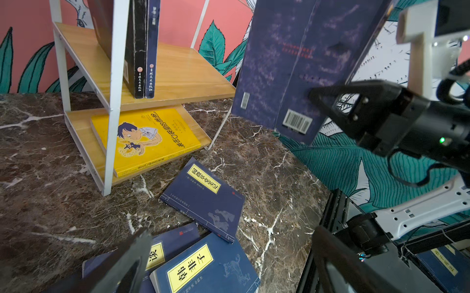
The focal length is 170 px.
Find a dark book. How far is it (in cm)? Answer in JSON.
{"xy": [196, 193], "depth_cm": 40.5}
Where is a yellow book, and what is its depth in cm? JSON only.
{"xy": [155, 136], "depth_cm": 41.0}
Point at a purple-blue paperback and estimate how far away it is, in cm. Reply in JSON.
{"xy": [311, 40], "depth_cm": 21.1}
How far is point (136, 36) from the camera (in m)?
0.18
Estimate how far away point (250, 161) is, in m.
0.60
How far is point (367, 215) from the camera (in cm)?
43.7
